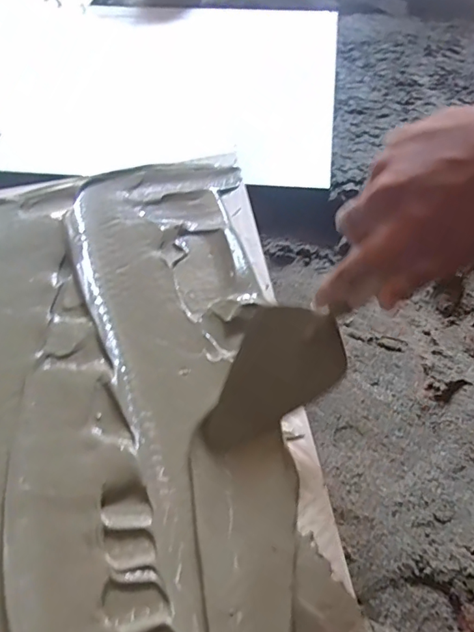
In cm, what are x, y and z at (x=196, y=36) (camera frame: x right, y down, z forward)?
(-9.3, -64.5, 111.1)

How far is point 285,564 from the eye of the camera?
1.184 ft

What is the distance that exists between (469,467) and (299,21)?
1.01 m

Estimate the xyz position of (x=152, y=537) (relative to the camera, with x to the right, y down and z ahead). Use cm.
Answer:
(-6.3, 16.6, 38.4)

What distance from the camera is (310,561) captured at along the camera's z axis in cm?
36.1

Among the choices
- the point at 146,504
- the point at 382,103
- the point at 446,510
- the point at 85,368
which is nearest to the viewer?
the point at 146,504

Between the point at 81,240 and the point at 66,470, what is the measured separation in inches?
10.19

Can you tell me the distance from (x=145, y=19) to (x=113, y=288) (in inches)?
34.49

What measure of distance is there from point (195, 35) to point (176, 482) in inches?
41.40

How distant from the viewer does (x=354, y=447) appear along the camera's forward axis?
59.9cm

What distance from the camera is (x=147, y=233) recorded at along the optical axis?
22.16 inches

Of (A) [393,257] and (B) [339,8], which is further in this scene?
(B) [339,8]

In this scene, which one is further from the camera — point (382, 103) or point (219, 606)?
point (382, 103)

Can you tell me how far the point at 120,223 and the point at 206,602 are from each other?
1.285ft

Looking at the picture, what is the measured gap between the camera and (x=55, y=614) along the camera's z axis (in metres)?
0.36

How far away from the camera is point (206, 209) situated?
576 mm

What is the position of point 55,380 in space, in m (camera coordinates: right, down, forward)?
(-0.166, 0.058, 0.468)

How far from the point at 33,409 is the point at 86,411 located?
0.161ft

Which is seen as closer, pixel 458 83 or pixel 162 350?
pixel 162 350

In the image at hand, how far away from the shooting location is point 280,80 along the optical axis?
3.843 feet

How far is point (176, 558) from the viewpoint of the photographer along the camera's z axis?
14.77 inches

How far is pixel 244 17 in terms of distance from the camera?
1090 millimetres

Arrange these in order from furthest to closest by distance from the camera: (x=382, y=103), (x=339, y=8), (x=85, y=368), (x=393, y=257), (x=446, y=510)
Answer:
(x=339, y=8)
(x=382, y=103)
(x=446, y=510)
(x=85, y=368)
(x=393, y=257)
